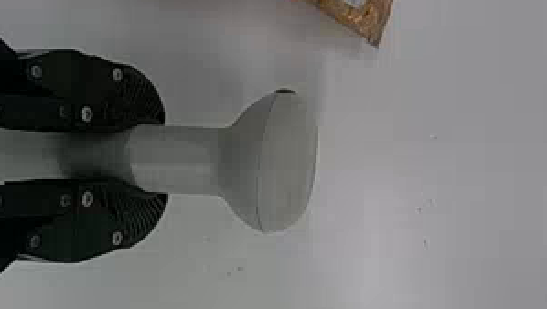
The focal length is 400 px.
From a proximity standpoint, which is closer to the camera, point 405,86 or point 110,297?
point 110,297

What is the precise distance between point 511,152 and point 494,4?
133 millimetres

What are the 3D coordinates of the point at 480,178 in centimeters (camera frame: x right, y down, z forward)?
(18.6, 2.1, 34.8)

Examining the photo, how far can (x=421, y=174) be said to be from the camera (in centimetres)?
32.5

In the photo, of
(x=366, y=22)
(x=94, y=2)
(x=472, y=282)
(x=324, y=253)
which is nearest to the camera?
(x=94, y=2)

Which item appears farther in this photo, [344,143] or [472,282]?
[472,282]

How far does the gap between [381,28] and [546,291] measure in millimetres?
336

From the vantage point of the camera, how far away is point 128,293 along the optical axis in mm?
256

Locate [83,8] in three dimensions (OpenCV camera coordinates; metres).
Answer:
(-0.108, -0.083, 0.228)

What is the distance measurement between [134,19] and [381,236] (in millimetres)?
238

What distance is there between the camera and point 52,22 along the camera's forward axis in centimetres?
22.4

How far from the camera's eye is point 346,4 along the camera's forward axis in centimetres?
25.5

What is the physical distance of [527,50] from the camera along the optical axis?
1.143ft

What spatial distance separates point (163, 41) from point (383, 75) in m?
0.16

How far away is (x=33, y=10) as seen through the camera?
0.723 feet

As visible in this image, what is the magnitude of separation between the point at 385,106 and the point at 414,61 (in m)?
0.04

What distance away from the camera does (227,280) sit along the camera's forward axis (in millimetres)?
278

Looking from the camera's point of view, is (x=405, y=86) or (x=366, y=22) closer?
(x=366, y=22)

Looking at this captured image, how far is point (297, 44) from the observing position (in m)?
0.28

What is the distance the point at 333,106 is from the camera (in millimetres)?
290

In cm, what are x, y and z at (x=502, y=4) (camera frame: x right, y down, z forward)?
(19.7, -13.0, 33.2)

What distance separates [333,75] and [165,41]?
11.8cm

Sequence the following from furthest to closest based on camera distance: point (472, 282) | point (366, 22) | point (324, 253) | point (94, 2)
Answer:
1. point (472, 282)
2. point (324, 253)
3. point (366, 22)
4. point (94, 2)
